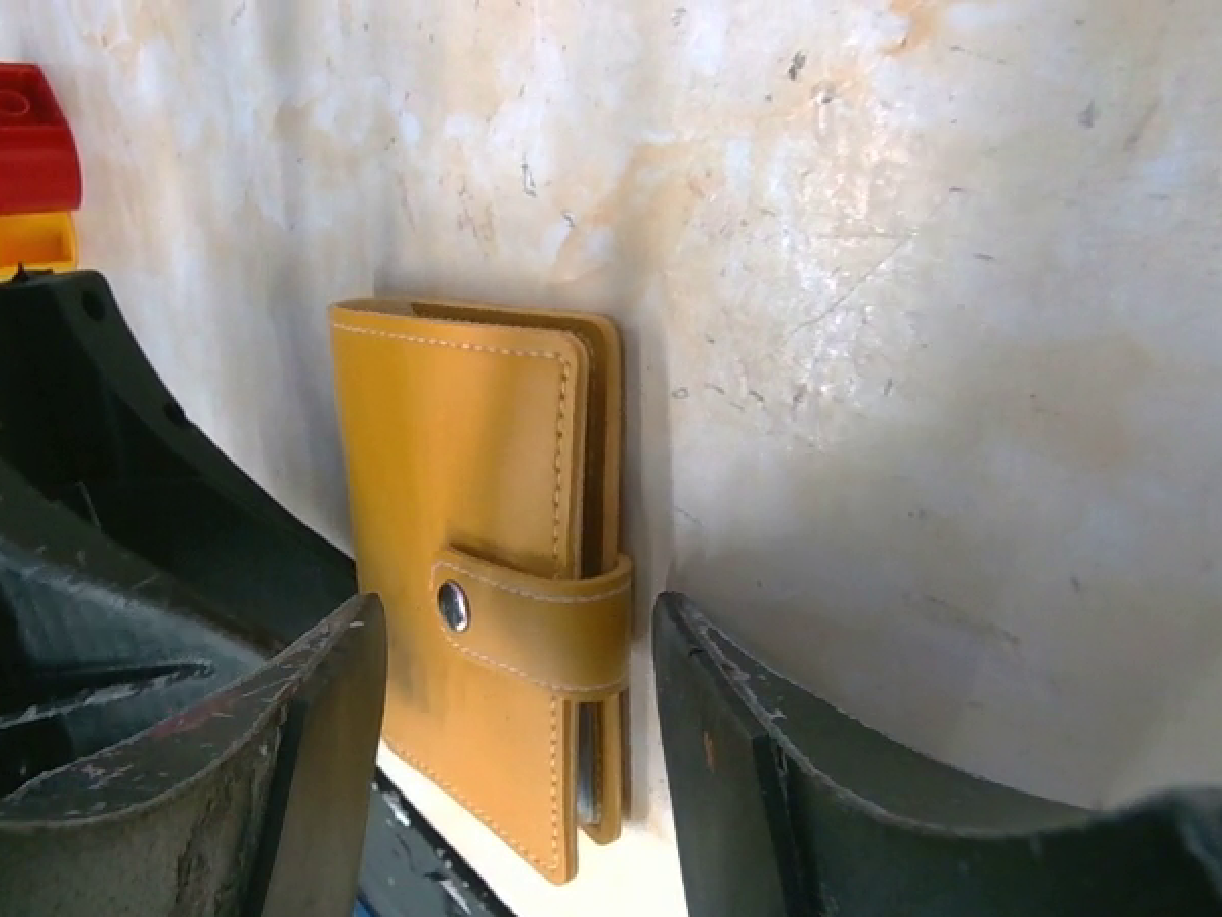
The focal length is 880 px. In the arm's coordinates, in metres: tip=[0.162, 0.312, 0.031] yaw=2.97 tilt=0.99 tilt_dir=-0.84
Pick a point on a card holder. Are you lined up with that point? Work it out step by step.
Card holder: at (476, 383)
Spot straight below the gripper: (524, 611)
Error right in the picture: about -0.016 m
Error up in the picture: about 0.037 m
Picture right, in the arm's axes = (cos(yaw), sin(yaw)) = (cos(2.97), sin(2.97)) = (-0.985, 0.171)
Picture up, in the arm's axes = (-sin(yaw), cos(yaw)) = (-0.171, -0.985)
Move = error right * picture right + error up * picture up = -0.016 * (-0.985, 0.171) + 0.037 * (-0.171, -0.985) = (0.009, -0.039) m
New position = tip + move = (0.162, 0.312) + (0.009, -0.039) = (0.171, 0.273) m
Distance to move = sqrt(0.009^2 + (-0.039)^2) = 0.040 m
Lined up (within 0.02 m)? 0.040 >= 0.02, so no
